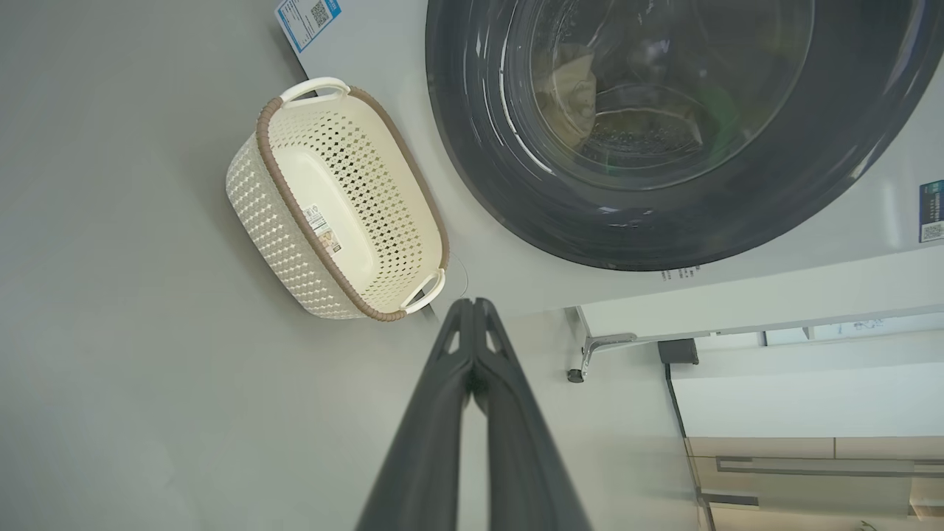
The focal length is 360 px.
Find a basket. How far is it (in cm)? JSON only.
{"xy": [329, 194], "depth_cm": 56.5}
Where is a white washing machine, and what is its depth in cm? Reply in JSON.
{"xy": [670, 144], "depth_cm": 41.5}
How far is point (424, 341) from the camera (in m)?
0.680
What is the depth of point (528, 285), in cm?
56.1
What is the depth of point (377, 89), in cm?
51.2
